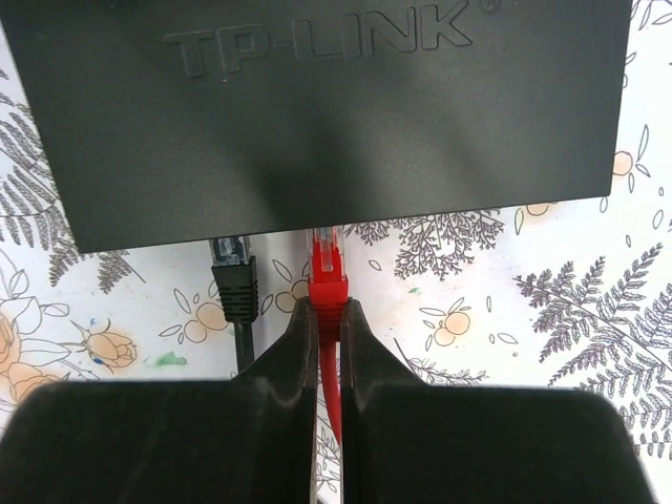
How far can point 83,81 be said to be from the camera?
105mm

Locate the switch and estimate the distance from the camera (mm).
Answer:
(316, 117), 109 mm

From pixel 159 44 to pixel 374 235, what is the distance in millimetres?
87

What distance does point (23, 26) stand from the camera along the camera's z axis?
100mm

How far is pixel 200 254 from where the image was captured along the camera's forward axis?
14.9cm

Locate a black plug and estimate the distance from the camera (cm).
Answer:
(233, 277), 13.7 cm

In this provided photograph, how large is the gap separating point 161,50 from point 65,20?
0.023m

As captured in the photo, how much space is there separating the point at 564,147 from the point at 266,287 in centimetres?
10.7

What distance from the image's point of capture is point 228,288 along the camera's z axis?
0.139 m

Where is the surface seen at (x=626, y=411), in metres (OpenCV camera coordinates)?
(0.125, 0.067, 0.176)

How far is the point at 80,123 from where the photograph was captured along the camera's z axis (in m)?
0.109

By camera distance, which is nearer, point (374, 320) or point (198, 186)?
point (198, 186)

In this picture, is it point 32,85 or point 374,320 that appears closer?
point 32,85

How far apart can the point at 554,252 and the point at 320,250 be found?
0.087 m

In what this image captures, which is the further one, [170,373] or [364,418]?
[170,373]

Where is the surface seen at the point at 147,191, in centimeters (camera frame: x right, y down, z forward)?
(-5.3, -1.8, 11.5)

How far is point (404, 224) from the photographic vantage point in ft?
0.481

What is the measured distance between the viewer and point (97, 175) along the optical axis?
11.3 centimetres

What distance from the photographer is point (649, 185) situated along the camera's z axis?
143 millimetres
